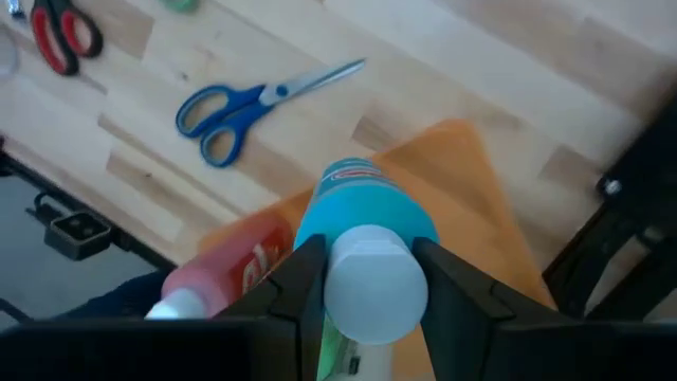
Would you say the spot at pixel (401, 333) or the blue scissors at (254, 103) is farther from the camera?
The blue scissors at (254, 103)
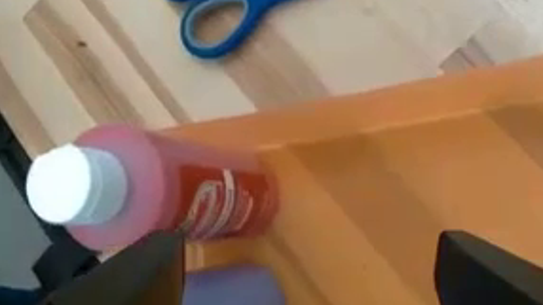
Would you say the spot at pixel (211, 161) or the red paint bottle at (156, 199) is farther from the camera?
The spot at pixel (211, 161)
